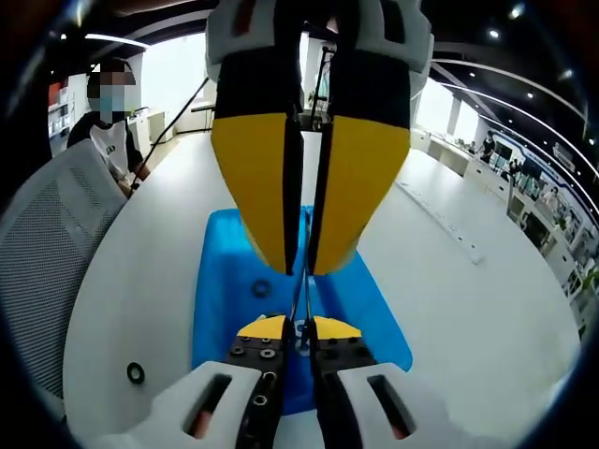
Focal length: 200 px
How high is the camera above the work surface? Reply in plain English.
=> The camera is at 15.9 cm.
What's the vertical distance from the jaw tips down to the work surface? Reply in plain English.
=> The drop is 3.3 cm.
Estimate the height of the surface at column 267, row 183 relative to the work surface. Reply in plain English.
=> It's 13.6 cm up.
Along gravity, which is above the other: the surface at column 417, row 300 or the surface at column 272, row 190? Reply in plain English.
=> It's the surface at column 272, row 190.
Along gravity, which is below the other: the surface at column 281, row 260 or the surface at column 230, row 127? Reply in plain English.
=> It's the surface at column 281, row 260.
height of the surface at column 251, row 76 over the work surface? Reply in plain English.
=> Its height is 16.4 cm.
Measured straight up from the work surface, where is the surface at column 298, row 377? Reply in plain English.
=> It's 0.0 cm up.
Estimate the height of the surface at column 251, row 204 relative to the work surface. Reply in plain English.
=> Its height is 13.0 cm.
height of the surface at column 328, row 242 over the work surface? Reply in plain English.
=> Its height is 12.2 cm.
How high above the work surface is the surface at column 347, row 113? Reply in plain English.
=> It's 15.6 cm up.
